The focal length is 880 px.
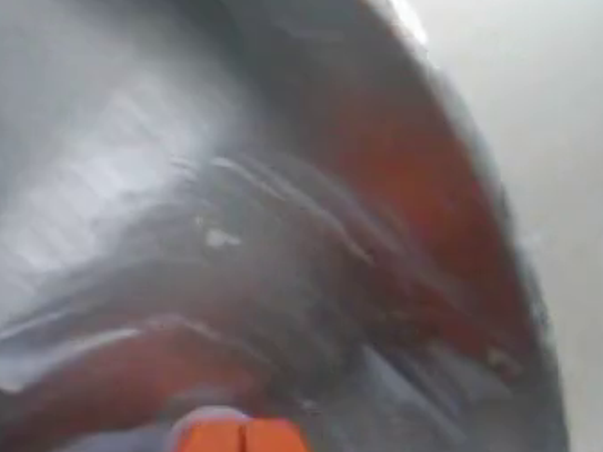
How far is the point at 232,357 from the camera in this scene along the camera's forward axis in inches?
4.80

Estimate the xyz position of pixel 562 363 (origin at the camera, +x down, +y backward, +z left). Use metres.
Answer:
(0.022, -0.144, -0.041)

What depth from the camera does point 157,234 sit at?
0.116 m

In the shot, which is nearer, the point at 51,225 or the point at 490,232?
the point at 51,225

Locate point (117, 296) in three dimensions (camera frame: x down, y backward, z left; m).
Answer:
(0.009, -0.115, 0.024)

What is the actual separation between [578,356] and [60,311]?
8.3 cm

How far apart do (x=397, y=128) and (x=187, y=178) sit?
0.031 meters

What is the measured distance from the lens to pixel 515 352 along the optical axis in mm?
139

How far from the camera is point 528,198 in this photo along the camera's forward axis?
137 mm

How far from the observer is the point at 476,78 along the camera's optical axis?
5.18 inches

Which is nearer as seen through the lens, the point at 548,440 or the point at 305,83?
the point at 305,83

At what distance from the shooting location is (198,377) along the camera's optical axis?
12.0 cm

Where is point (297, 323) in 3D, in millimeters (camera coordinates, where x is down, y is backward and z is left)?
(14, -125, 1)

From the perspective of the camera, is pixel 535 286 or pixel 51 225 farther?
pixel 535 286

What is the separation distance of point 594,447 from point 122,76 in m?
0.098

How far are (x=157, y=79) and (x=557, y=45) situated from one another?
61mm

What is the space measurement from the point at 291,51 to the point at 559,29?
0.043 m

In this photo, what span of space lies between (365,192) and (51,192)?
43mm

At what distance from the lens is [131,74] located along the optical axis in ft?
0.366

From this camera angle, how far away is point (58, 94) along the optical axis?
0.357ft

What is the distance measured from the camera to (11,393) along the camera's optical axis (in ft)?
0.366
